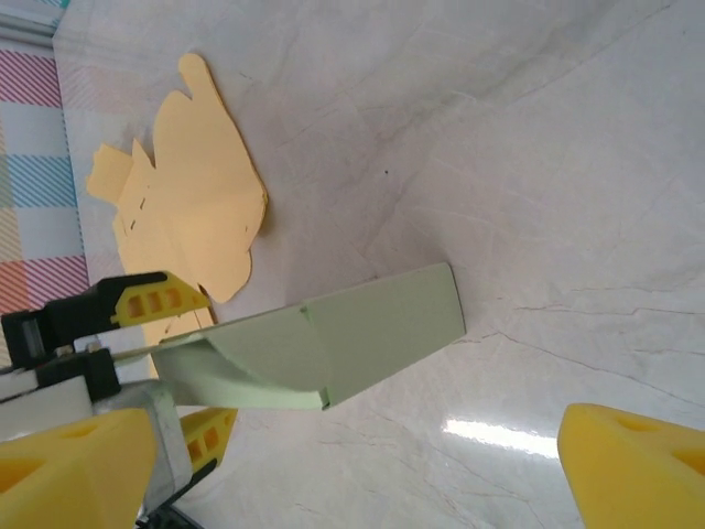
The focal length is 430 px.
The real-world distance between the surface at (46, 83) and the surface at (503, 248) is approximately 862 millimeters.
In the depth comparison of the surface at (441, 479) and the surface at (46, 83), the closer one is the surface at (441, 479).
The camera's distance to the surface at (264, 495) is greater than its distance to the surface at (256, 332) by 252 millimeters.
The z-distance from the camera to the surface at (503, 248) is 210 millimeters.
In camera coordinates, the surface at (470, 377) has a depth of 230 millimeters.
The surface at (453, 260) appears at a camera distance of 230 millimeters.
